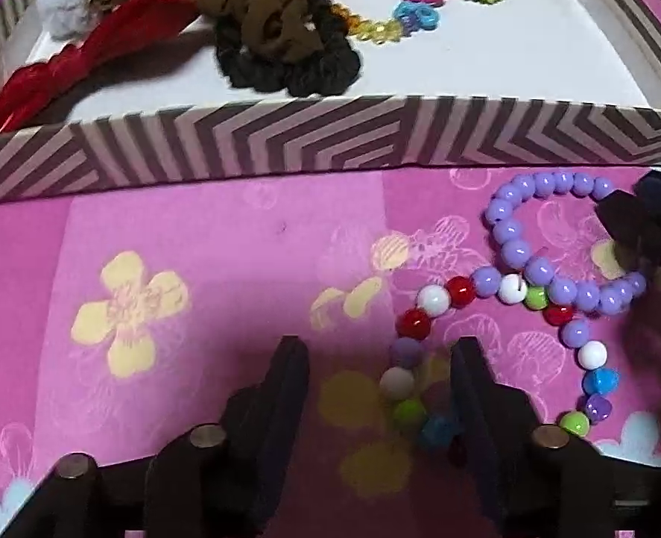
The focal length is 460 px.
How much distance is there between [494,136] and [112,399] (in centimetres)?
14.9

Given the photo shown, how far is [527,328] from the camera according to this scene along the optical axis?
0.447 feet

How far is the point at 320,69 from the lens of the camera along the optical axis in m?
0.163

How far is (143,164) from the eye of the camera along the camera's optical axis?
0.140m

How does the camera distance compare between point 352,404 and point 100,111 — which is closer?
point 352,404

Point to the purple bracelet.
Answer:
(501, 227)

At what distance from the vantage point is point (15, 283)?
0.139m

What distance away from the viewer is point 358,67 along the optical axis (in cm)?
17.2

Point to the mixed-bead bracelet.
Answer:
(587, 354)

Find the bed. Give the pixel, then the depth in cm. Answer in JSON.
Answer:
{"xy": [10, 328], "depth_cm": 13.2}

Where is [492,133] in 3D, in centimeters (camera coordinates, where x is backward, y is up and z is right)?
(-14.0, 4.4, 5.3)

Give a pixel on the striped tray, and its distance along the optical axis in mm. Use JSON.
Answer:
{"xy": [308, 157], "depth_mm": 147}

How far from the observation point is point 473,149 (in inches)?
5.83

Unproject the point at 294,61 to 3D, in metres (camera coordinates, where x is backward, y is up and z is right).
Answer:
(-0.161, 0.078, -0.015)

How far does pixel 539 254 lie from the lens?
14.7 centimetres

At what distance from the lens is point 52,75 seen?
0.150m

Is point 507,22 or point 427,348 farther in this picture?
point 507,22

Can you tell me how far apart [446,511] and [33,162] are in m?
0.169

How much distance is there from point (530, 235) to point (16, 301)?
185 mm

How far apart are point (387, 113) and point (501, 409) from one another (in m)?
0.088

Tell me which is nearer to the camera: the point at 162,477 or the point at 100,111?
the point at 162,477
